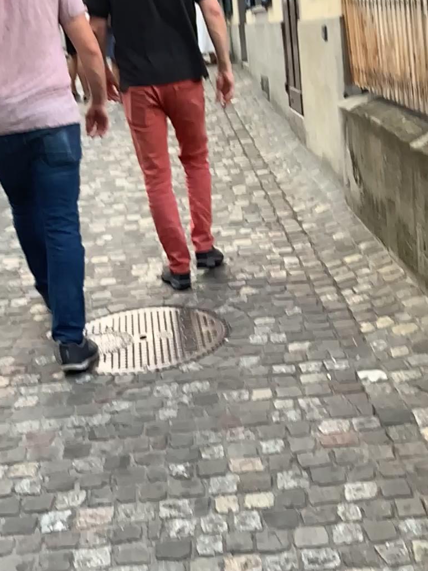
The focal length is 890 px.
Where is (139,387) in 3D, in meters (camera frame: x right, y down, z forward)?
(-0.28, 0.38, 3.33)

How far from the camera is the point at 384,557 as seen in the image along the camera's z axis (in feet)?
7.39

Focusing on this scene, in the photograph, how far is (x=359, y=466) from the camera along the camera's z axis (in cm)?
267

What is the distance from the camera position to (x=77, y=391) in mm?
3344

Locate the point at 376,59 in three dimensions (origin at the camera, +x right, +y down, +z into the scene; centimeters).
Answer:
(82, -114, 451)

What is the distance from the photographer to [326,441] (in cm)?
282

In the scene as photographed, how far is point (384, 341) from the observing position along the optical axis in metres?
3.48

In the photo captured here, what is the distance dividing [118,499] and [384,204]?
2333 mm

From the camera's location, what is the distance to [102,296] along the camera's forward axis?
14.2 feet

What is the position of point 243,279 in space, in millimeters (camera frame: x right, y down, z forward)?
(143, -29, 4314)

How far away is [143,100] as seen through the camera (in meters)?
4.07

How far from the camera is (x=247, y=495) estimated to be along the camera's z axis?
2.58 metres

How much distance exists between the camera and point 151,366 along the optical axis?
11.5ft
